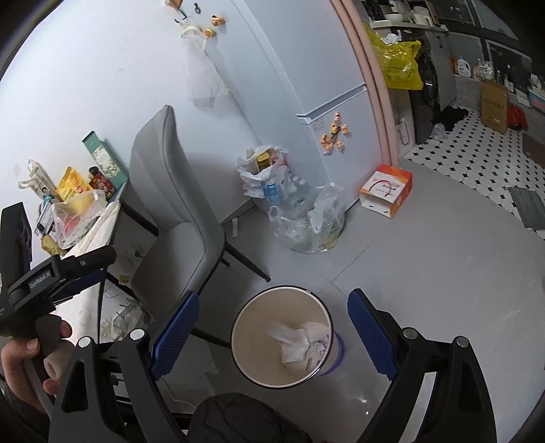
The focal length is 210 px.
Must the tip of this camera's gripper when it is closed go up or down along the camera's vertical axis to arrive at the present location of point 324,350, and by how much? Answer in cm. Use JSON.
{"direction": "down", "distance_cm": 29.8}

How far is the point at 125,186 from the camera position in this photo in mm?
823

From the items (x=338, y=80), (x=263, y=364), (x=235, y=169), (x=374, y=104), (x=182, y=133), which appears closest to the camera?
(x=263, y=364)

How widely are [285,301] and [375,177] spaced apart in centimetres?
85.7

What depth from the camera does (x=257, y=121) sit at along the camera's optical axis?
1018mm

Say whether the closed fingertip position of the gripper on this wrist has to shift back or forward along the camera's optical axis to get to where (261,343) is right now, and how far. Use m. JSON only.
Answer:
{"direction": "forward", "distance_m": 0.407}

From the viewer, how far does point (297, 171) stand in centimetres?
108.6

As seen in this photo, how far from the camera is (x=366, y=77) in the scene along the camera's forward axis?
70.8cm

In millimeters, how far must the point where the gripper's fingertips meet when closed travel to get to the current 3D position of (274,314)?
455

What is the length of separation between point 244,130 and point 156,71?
0.658 metres

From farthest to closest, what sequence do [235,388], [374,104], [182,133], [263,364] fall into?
1. [182,133]
2. [374,104]
3. [235,388]
4. [263,364]

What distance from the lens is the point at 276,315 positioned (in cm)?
55.2

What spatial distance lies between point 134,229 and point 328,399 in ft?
4.493

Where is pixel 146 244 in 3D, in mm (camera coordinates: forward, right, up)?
(1204, -831, -73)

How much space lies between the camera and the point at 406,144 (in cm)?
109.3

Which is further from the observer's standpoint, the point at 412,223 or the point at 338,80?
the point at 412,223

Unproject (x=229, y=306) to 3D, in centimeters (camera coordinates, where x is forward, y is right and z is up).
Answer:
(103.8, -22.8, -37.9)

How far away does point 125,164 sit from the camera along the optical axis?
2.934 ft

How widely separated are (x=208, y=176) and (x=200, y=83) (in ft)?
1.850

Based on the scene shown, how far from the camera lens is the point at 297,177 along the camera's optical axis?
108.9 centimetres

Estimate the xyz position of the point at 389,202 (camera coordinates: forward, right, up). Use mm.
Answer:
(876, 556, 150)

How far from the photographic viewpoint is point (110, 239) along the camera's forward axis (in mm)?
430

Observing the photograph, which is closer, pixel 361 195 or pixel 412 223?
pixel 412 223

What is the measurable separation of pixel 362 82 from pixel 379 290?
0.946 meters

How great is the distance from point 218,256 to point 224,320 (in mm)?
463

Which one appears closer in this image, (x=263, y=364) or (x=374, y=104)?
(x=263, y=364)

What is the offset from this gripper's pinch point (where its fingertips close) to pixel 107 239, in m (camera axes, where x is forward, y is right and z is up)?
(0.289, -0.429, 0.023)
